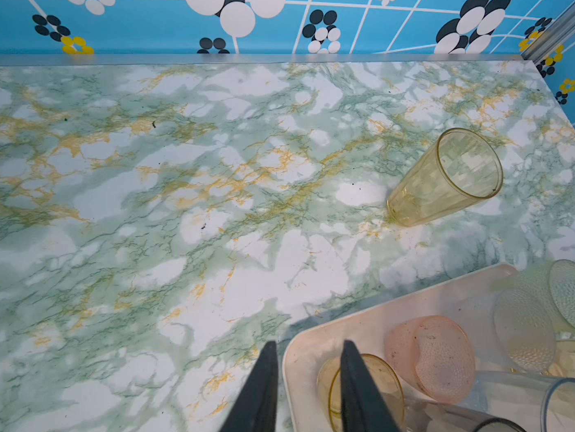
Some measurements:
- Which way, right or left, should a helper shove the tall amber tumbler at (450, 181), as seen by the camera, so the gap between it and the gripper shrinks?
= left
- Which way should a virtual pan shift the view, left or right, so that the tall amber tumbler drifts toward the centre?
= right
